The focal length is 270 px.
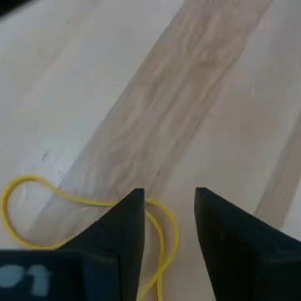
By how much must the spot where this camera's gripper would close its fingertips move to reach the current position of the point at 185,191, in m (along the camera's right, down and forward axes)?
(0.009, 0.000, 0.026)

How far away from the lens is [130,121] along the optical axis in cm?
14.5

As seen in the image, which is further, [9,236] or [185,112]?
[185,112]

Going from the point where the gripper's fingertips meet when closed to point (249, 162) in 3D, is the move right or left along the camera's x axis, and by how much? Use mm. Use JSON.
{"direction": "right", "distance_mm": 42}

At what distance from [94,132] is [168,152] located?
40 mm

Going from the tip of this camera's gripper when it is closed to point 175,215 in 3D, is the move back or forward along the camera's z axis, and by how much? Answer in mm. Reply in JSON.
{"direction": "forward", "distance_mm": 23}

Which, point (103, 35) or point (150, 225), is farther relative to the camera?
point (103, 35)

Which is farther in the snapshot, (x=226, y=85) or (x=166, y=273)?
(x=226, y=85)

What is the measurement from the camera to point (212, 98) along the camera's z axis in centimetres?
15.0

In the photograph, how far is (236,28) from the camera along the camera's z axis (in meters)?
0.16

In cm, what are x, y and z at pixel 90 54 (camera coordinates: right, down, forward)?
(-3.4, -5.5, 15.5)

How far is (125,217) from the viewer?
7.7 cm

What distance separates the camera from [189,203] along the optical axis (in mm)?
134

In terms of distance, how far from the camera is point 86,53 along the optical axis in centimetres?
15.5

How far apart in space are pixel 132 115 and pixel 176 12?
7.3 cm

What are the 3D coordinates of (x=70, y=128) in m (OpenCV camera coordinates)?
(-0.042, -0.012, 0.143)

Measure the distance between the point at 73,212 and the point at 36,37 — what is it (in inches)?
4.10

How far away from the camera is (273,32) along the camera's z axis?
0.16 m

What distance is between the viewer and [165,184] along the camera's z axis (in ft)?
0.45

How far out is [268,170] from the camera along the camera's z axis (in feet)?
0.46

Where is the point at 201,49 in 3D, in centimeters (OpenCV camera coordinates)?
(2.9, -5.9, 15.8)

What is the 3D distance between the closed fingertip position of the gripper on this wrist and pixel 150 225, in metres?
0.03

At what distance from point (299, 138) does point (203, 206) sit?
85 mm

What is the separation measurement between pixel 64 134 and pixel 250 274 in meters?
0.11

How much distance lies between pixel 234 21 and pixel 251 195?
0.344 feet
